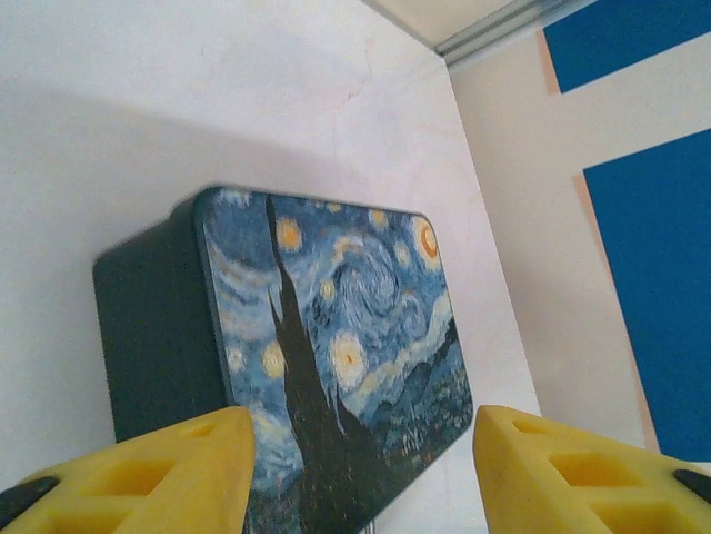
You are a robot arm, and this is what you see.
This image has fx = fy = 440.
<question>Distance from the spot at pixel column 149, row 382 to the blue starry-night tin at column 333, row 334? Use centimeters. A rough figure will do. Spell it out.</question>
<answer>Seven centimetres</answer>
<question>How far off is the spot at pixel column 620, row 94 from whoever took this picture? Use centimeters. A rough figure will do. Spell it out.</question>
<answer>Fifty-six centimetres</answer>
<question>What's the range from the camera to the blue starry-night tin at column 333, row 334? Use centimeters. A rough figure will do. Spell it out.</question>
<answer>Seventeen centimetres</answer>
